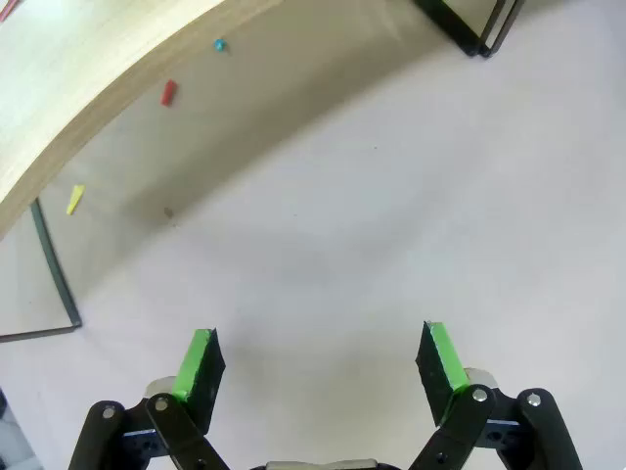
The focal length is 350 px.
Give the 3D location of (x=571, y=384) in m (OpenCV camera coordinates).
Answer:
(0.201, 0.111, 0.206)

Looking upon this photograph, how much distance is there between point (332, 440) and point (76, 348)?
0.759 ft

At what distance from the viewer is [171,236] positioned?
0.253 metres

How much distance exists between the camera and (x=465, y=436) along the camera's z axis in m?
0.076

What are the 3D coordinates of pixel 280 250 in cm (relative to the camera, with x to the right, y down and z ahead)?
(-2.2, 0.7, 24.2)

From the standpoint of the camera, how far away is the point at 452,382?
0.326 feet

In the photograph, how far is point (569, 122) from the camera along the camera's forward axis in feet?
0.728

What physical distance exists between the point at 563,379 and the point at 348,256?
0.640 ft

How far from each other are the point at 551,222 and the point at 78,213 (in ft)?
1.264

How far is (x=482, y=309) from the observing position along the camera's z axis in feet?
0.727

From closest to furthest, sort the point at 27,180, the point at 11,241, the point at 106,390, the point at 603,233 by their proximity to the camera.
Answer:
1. the point at 27,180
2. the point at 603,233
3. the point at 106,390
4. the point at 11,241

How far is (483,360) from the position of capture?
0.218 meters

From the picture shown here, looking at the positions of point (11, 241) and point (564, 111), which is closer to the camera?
point (564, 111)

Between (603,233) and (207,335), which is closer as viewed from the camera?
(207,335)

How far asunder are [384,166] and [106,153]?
234 mm

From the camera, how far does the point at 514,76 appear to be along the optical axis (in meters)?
0.230

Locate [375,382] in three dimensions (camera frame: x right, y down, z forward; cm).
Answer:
(4.3, 9.7, 22.7)

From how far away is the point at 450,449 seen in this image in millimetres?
72

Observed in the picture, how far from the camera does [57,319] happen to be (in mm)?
262

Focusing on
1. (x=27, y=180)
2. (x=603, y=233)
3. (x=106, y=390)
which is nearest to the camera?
(x=27, y=180)

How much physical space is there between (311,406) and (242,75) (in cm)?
25.4

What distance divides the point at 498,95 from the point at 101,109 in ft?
0.853

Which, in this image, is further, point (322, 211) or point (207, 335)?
point (322, 211)
